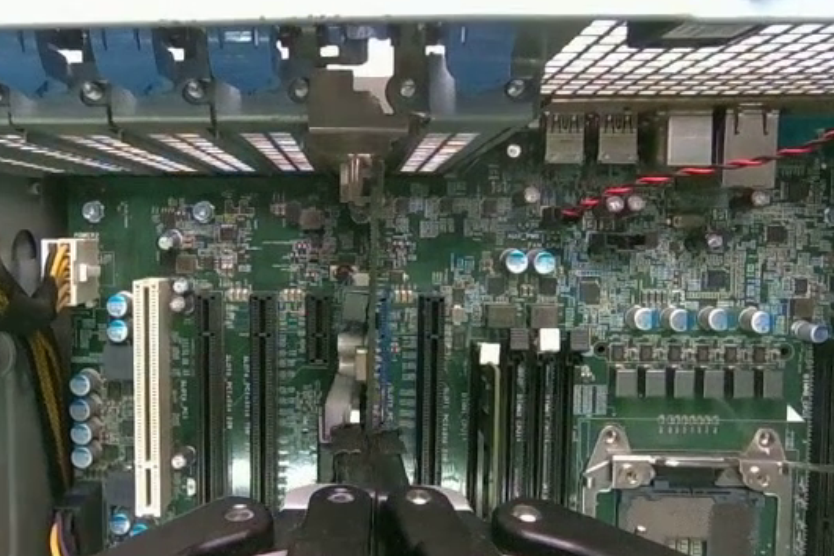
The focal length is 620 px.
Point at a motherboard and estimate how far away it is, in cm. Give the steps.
Position in the image: (608, 362)
Endpoints: (74, 319), (821, 373)
Apparent size = √((821 - 74)² + (373 - 319)²) = 749 px
Actual size ≈ 27.9 cm
Distance from the camera = focal length · actual size / apparent size = 620 · 27.9 / 749 = 23.1 cm
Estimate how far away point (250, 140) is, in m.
0.148
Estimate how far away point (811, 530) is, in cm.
22.6
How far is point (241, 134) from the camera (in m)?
0.136
